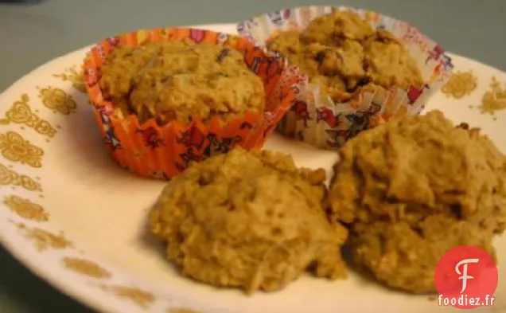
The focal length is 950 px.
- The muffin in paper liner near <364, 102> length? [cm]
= 6.9
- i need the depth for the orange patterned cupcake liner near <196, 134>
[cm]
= 28.1
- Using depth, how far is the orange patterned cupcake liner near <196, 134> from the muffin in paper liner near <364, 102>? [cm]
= 6.0
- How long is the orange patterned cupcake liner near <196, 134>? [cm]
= 6.1
